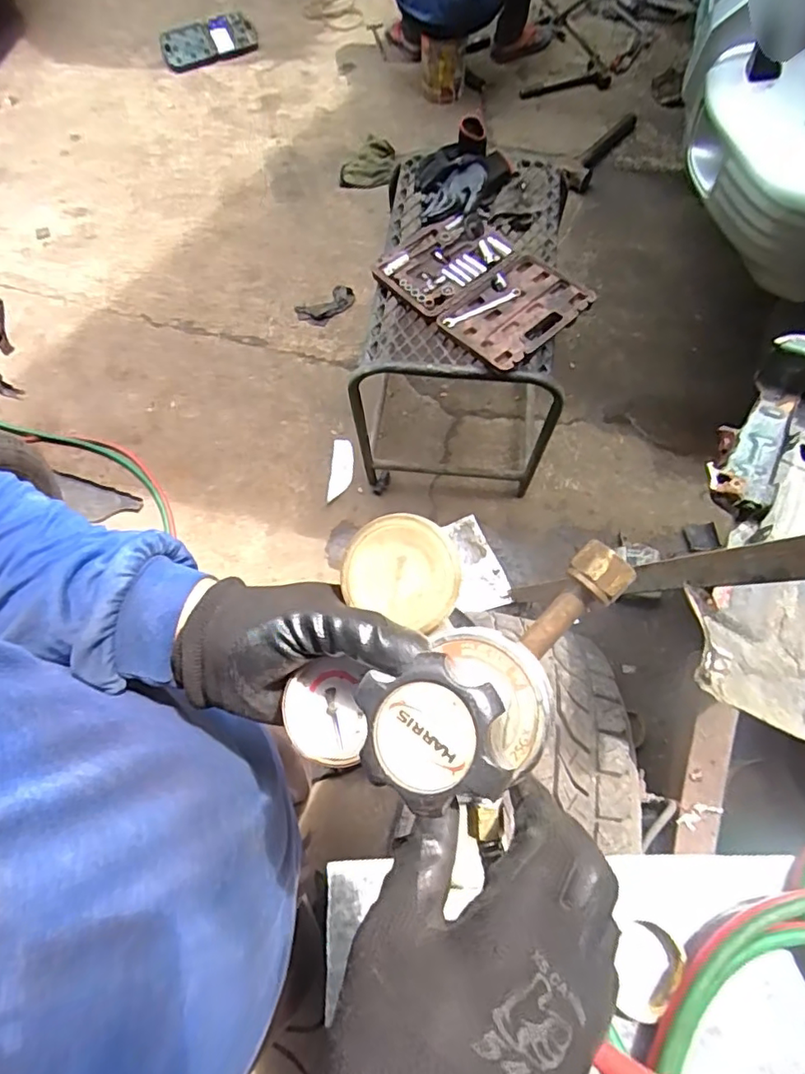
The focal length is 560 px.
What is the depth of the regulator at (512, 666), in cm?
26.7
